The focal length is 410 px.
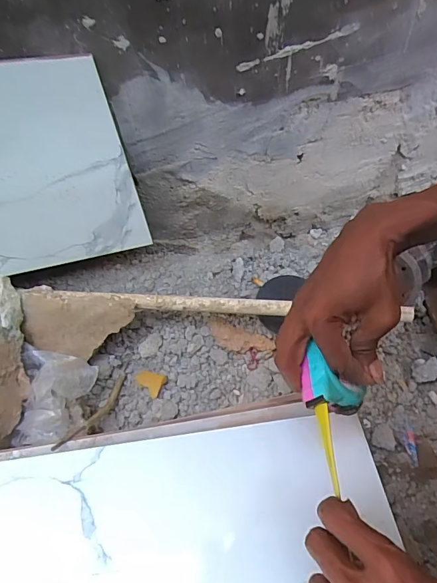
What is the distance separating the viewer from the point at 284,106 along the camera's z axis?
0.465m

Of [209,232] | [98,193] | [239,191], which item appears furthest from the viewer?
[209,232]

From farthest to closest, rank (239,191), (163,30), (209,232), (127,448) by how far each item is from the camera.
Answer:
(209,232)
(239,191)
(127,448)
(163,30)

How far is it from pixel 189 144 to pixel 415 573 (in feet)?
1.466

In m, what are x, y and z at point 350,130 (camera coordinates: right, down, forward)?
(0.163, -0.199, 0.504)

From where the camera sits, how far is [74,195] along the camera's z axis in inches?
19.26

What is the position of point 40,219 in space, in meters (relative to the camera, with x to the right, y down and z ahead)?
(-0.220, -0.089, 0.502)

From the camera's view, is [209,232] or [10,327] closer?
[10,327]

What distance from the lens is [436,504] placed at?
0.469 meters

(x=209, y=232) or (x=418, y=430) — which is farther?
(x=209, y=232)

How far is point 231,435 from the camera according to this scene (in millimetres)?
439

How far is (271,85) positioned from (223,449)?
39.8cm

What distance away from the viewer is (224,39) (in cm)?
40.2

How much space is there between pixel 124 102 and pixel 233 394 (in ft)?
1.269

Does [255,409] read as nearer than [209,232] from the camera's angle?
Yes

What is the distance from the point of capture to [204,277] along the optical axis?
627 mm

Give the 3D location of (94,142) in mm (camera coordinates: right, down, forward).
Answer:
(-137, -164, 448)

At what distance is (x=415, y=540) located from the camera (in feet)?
1.487

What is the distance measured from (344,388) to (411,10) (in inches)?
14.79

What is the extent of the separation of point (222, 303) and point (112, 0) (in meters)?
0.339

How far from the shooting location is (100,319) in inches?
21.29

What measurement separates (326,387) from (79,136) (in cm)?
35.9

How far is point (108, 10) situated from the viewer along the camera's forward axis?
1.190 ft
